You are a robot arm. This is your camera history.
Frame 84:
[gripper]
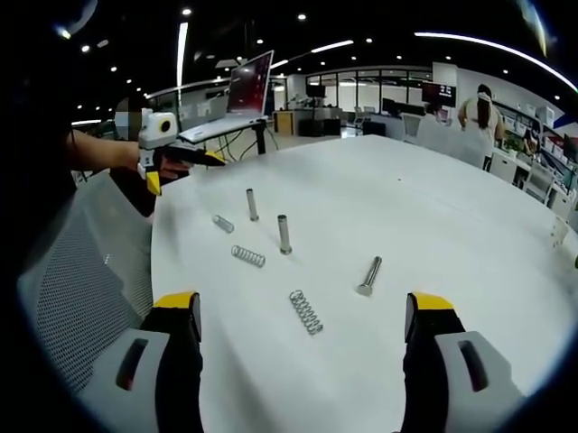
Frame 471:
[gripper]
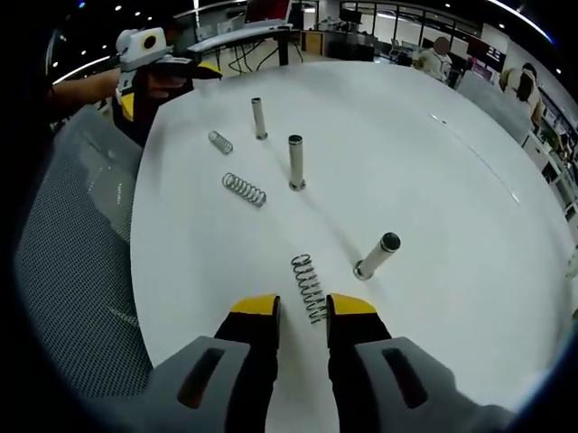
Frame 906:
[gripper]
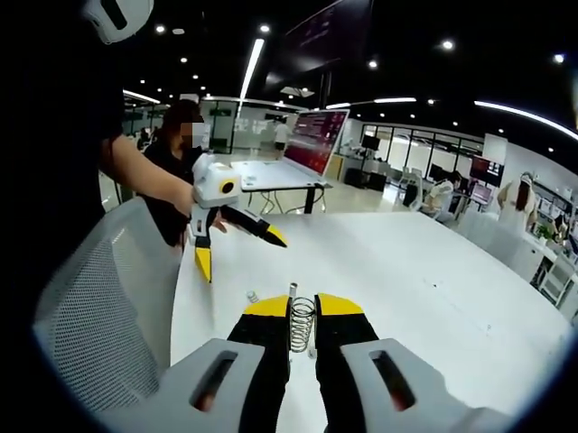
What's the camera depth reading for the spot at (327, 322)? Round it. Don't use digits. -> Three inches.
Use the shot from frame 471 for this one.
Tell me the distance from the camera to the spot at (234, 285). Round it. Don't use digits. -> Five inches.
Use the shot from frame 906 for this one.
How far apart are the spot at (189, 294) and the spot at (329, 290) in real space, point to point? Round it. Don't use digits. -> Eleven inches.
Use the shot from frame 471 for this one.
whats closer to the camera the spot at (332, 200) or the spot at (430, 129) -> The spot at (332, 200).
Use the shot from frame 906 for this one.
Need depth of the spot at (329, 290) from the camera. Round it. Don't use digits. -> Fourteen inches.
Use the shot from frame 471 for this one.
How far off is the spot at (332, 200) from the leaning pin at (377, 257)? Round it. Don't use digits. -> Three inches.
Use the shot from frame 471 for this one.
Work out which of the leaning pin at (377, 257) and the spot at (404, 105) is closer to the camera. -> The leaning pin at (377, 257).
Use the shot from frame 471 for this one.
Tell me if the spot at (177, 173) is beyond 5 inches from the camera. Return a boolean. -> True
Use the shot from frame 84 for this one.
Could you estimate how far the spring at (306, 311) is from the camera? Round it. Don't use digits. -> Seven inches.
